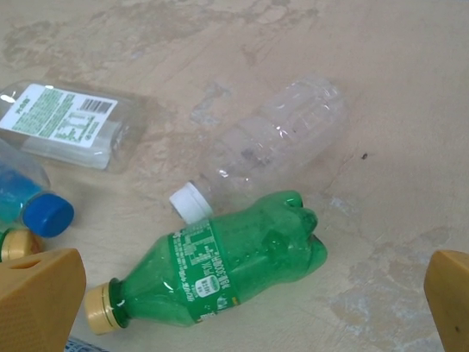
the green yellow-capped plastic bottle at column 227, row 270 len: 140 mm
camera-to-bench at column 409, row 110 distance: 339 mm
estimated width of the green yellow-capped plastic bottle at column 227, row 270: 57 mm
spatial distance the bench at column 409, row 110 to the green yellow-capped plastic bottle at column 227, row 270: 244 mm
